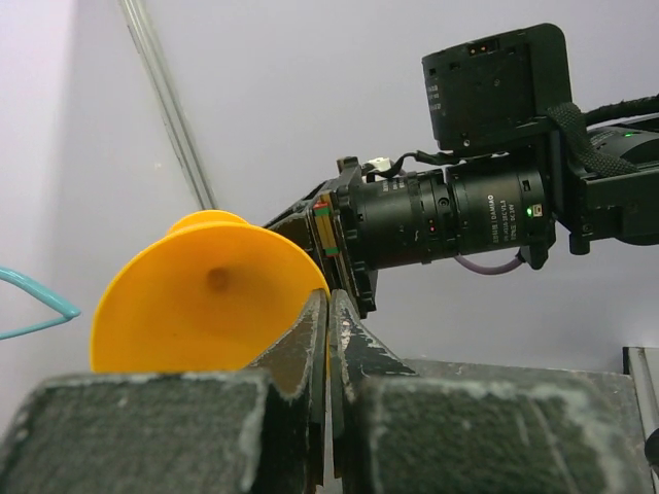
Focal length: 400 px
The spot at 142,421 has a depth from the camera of 3 centimeters.
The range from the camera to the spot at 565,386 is 3 centimeters.
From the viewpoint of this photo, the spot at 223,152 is 80 centimeters away.
